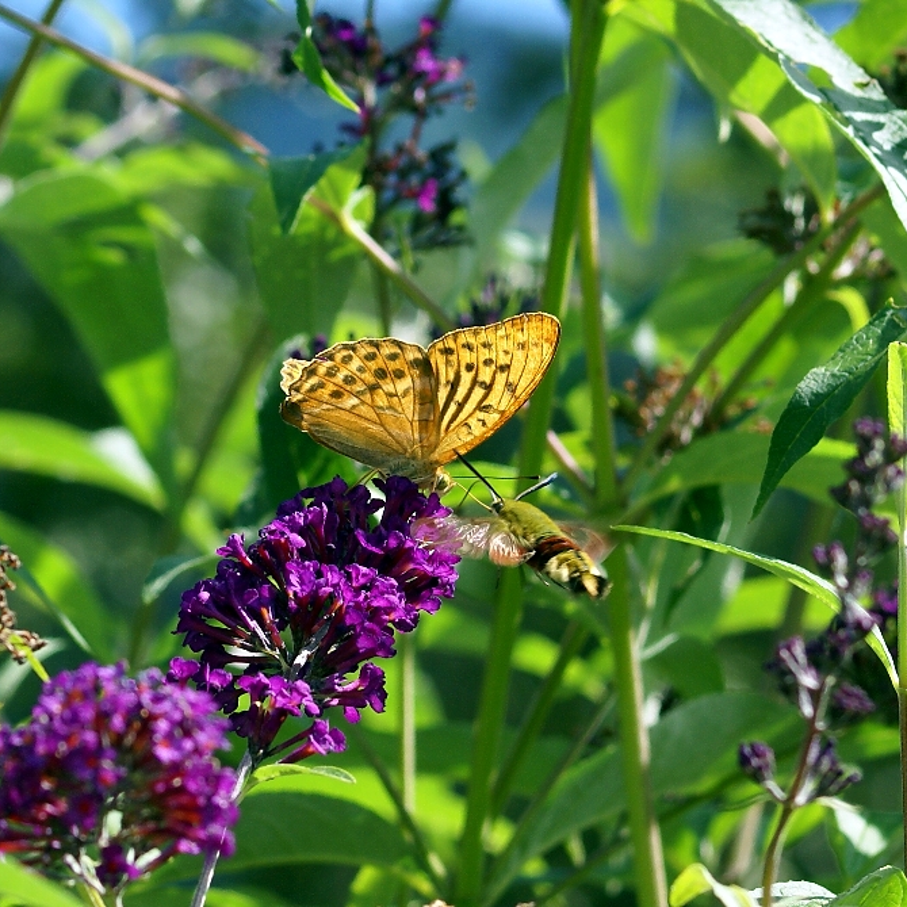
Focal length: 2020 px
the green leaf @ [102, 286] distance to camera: 54.3 cm.
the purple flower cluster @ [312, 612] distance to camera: 36.9 cm.
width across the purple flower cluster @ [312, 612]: 3.9 cm.
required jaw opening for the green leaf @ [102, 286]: 2.9 cm.
